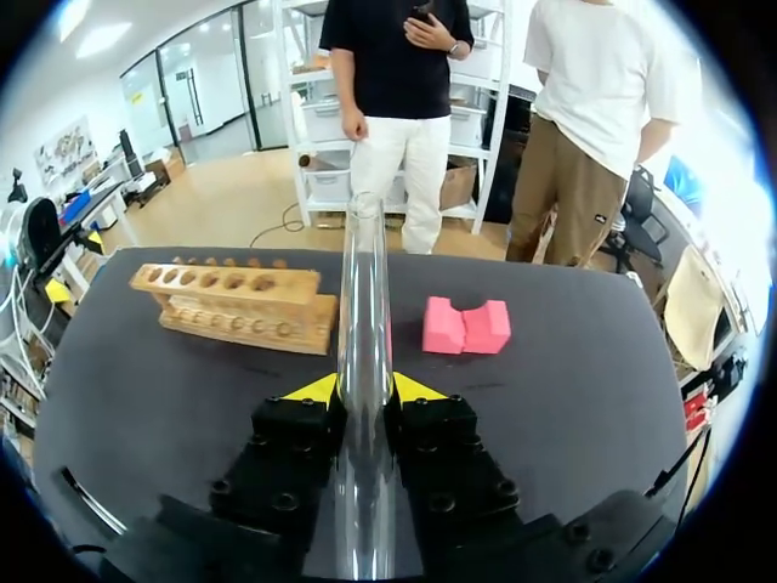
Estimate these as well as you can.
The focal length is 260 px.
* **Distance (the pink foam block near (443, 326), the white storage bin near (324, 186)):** 145.2 cm.
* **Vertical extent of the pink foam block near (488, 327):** 4.0 cm.
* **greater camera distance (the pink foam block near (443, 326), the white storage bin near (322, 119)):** The white storage bin.
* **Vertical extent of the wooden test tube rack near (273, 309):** 8.6 cm.
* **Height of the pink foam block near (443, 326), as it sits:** 3.8 cm.
